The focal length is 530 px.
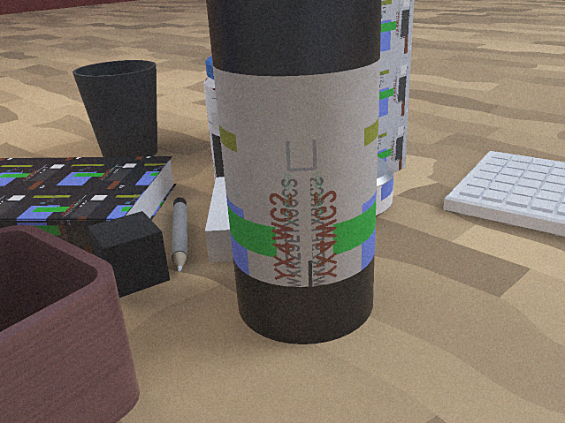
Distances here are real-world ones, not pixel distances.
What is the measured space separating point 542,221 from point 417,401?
8.32 inches

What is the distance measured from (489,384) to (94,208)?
30.7 centimetres

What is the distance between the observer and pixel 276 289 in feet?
0.976

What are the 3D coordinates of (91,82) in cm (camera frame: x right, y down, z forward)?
(-19.5, -13.2, 54.9)

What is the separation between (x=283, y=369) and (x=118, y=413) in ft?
0.284

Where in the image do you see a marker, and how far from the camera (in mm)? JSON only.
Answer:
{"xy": [179, 233], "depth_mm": 417}

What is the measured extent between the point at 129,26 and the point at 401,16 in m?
1.501

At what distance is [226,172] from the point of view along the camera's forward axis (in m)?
0.292

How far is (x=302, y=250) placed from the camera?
28.2 centimetres

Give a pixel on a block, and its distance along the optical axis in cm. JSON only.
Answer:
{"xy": [132, 252], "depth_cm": 35.6}

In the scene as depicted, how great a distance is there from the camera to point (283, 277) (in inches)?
11.50

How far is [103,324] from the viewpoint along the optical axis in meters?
0.245

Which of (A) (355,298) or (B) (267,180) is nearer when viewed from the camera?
(B) (267,180)

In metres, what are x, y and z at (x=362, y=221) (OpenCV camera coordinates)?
(0.043, 0.005, 0.290)

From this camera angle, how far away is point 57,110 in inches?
32.33

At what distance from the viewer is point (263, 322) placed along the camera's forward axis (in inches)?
12.36

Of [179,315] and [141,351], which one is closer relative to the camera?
[141,351]

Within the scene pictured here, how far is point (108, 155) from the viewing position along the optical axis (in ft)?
1.965

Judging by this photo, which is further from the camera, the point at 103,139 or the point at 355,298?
the point at 103,139

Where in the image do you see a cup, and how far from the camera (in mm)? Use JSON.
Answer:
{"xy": [121, 106], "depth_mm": 563}
